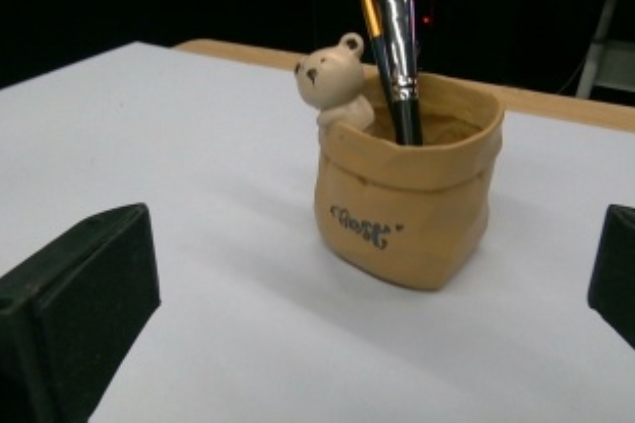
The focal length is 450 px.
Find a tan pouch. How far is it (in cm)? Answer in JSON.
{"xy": [401, 195], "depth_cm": 17.4}
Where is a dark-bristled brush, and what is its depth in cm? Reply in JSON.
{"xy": [395, 19], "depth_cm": 19.6}
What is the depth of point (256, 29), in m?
1.50
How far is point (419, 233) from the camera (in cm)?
18.3
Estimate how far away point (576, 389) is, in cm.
16.2
